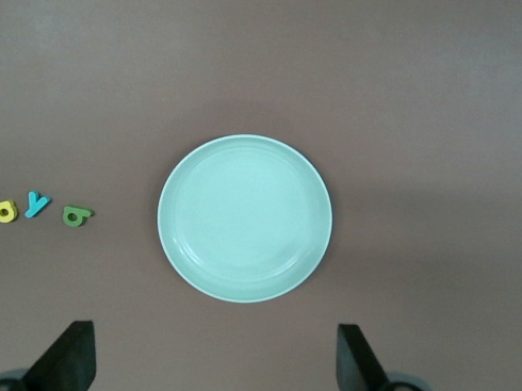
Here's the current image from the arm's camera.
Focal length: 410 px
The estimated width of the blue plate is 198 millimetres.
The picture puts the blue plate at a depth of 489 millimetres.
